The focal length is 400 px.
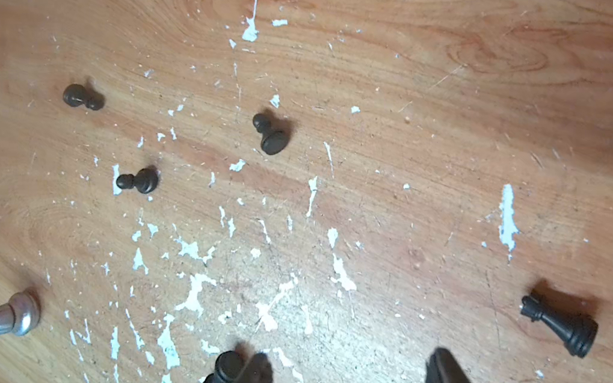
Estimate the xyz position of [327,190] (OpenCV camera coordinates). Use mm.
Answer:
(13, -2, 228)

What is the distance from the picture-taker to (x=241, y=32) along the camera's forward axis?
247 millimetres

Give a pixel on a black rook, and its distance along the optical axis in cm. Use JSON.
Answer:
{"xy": [561, 324], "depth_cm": 16.8}

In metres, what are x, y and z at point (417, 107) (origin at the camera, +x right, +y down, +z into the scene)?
(0.057, -0.041, 0.200)

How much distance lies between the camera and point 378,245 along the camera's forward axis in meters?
0.22

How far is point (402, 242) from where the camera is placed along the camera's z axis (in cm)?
20.9

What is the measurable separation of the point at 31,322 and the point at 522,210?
1.173 feet

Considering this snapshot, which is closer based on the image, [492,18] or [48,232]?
[492,18]

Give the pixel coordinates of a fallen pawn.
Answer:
(221, 375)

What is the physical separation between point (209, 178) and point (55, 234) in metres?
0.15

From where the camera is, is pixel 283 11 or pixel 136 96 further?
pixel 136 96

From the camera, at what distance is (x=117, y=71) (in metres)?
0.30

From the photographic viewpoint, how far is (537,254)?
0.18 meters

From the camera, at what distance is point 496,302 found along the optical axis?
7.48 inches

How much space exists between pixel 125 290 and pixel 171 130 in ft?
0.36

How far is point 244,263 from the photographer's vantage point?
257 millimetres

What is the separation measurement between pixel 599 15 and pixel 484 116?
0.06 metres

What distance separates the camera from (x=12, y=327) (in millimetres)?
338

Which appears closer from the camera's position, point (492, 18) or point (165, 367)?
point (492, 18)
